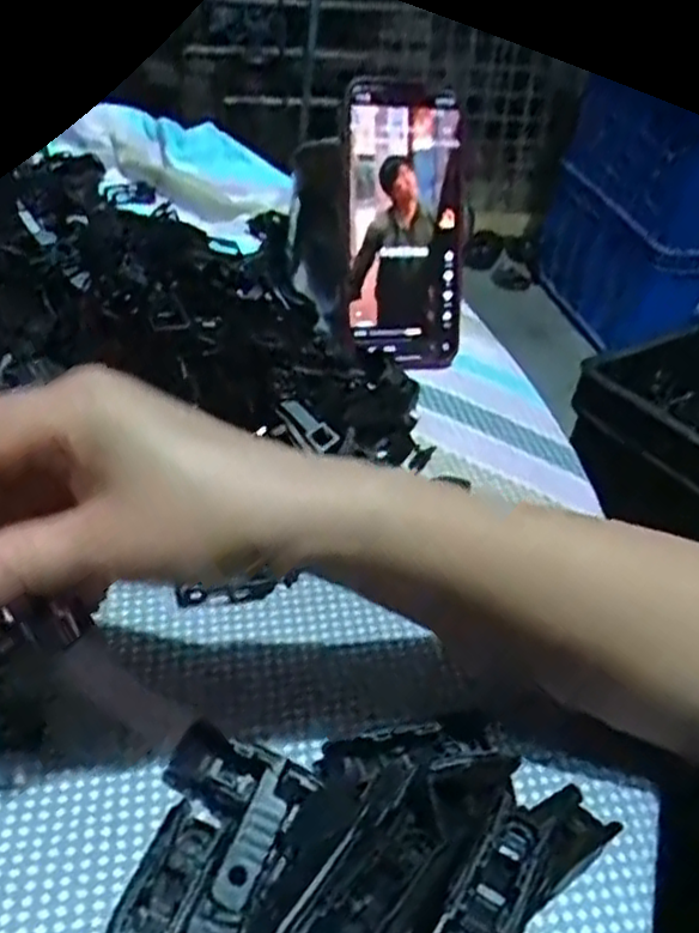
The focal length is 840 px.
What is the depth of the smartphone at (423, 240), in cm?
49.0
